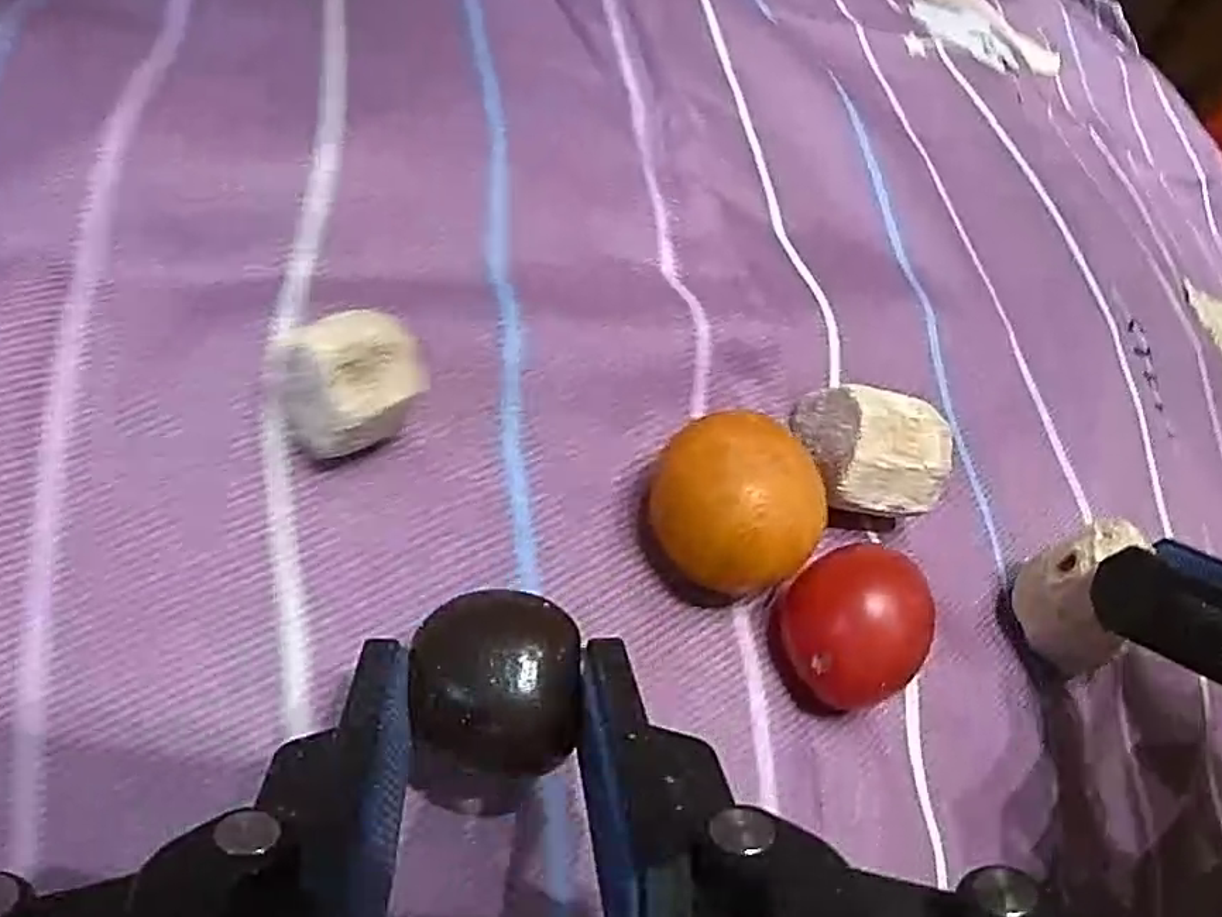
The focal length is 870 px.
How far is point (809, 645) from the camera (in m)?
0.149
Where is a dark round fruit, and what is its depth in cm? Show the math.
Position in the image: (494, 658)
Edge pixels: (493, 774), (497, 590)
Span in the image = √((497 − 493)² + (774 − 590)²) = 184 px
Physical span ≈ 2.6 cm
Depth = focal length × physical span ÷ span in the image = 870 × 2.6 ÷ 184 = 12.3 cm
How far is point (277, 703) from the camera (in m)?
0.133
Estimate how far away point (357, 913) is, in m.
0.069
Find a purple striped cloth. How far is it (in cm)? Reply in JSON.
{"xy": [126, 27], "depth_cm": 19.4}
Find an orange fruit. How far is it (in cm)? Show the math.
Position in the image: (737, 498)
Edge pixels: (678, 433), (791, 574)
Span in the image = √((791 − 678)² + (574 − 433)²) = 181 px
Physical span ≈ 3.3 cm
Depth = focal length × physical span ÷ span in the image = 870 × 3.3 ÷ 181 = 15.9 cm
